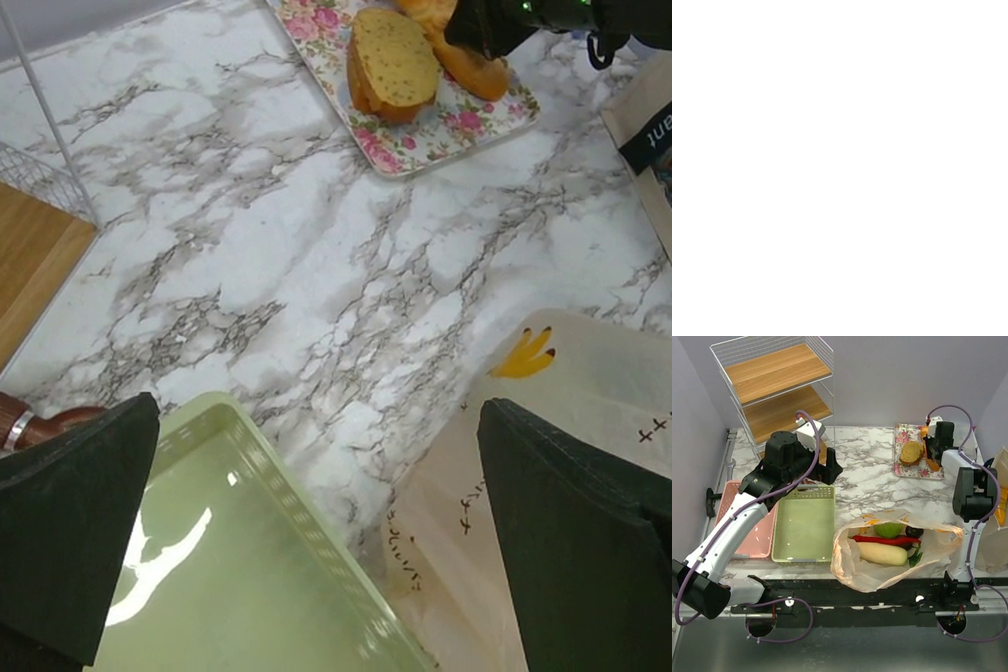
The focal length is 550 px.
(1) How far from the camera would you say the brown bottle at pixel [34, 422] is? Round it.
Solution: approx. 15 in
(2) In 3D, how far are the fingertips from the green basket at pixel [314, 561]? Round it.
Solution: approx. 12 in
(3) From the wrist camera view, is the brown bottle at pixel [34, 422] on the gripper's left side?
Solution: yes
